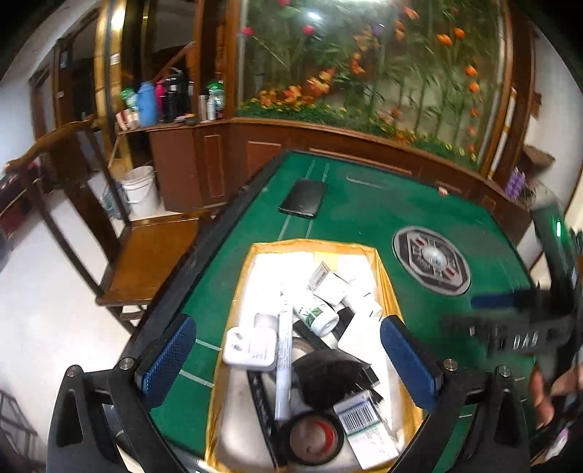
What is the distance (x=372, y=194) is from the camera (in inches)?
21.26

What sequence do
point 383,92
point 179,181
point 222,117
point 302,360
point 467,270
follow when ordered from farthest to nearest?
point 179,181, point 222,117, point 383,92, point 467,270, point 302,360

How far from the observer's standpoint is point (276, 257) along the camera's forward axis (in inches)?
12.78

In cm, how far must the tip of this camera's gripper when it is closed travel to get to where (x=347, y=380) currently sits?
11.1

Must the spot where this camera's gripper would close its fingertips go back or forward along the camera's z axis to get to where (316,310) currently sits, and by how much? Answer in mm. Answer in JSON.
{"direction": "forward", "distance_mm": 106}

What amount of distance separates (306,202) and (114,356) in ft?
3.644

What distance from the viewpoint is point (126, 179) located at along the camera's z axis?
4.772 feet

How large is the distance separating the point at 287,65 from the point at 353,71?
396 mm

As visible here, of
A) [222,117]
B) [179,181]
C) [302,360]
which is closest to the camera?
[302,360]

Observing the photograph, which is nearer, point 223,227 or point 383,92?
point 223,227

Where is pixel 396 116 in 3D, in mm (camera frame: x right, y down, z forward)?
(667, -830, 1086)

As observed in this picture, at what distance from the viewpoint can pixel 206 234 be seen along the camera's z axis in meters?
0.370

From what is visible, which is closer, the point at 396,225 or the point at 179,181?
the point at 396,225

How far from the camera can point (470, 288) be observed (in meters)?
0.323

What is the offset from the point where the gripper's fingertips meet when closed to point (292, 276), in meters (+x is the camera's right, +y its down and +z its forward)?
(0.005, -0.001, 0.162)

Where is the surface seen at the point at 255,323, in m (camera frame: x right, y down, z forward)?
(-0.035, 0.078, 0.230)

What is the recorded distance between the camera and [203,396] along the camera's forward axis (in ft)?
0.612

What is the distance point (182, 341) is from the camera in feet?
0.295

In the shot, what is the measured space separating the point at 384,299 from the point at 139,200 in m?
1.918

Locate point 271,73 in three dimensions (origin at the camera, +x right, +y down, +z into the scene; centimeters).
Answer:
(-10.5, -110.8, 106.8)

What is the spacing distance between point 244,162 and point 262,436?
1.535m

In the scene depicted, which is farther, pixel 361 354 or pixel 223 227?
pixel 223 227

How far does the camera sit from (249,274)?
11.67 inches

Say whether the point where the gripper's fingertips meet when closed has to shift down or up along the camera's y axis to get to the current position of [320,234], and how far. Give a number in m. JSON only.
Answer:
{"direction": "up", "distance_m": 0.065}

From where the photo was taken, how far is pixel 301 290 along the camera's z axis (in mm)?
266

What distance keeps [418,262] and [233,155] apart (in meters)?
1.410

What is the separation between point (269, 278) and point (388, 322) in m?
0.197
